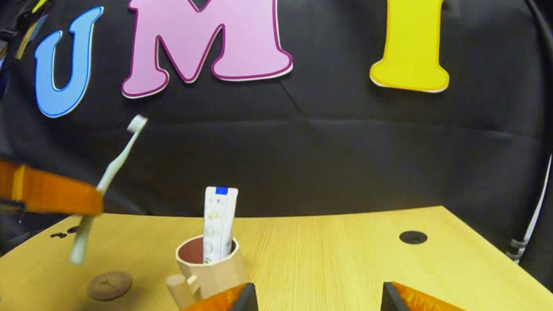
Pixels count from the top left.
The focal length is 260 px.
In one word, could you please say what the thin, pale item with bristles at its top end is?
Toothbrush.
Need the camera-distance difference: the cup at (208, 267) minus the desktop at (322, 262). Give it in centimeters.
-13.8
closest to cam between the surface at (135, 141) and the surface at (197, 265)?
surface at (197, 265)
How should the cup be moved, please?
Please keep it upright and lift it gently so that what is standing inside doesn't fall out.
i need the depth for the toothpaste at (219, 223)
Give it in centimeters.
28.8
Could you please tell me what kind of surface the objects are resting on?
A light wooden tabletop.
